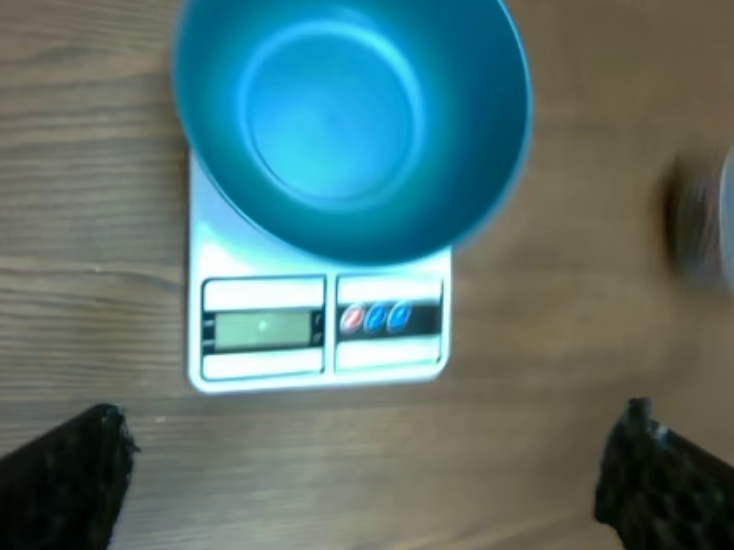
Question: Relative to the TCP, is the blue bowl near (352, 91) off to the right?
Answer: no

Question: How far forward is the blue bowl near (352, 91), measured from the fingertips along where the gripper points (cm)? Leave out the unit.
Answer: 24.7

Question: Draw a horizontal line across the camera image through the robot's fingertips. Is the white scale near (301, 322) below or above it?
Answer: above

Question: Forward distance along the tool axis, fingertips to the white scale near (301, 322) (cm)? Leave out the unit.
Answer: 19.1

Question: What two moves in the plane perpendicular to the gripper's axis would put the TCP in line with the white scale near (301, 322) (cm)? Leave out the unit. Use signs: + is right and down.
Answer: (-4.1, 10.9)

